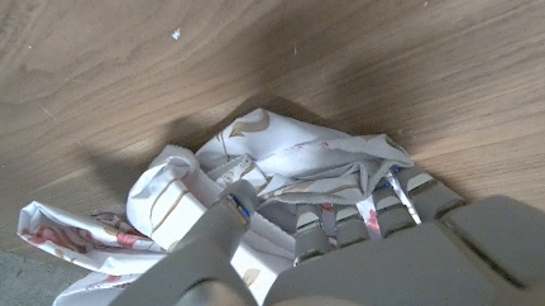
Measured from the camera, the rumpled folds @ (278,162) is 14cm away.
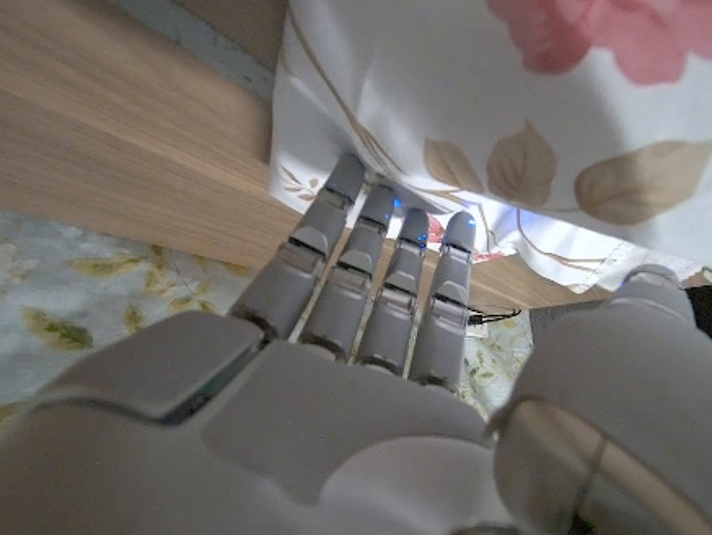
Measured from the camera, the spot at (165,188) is 28cm away.
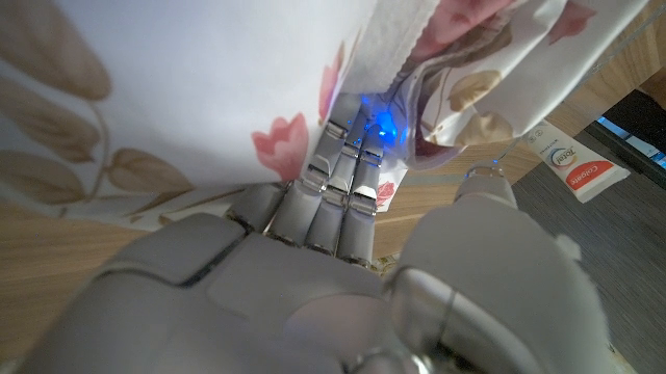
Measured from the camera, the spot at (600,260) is 116cm away.
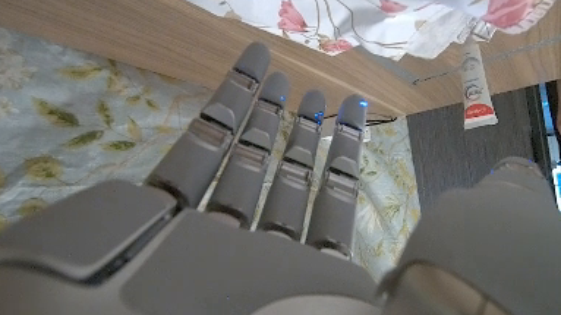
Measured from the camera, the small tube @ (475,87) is 41cm away.
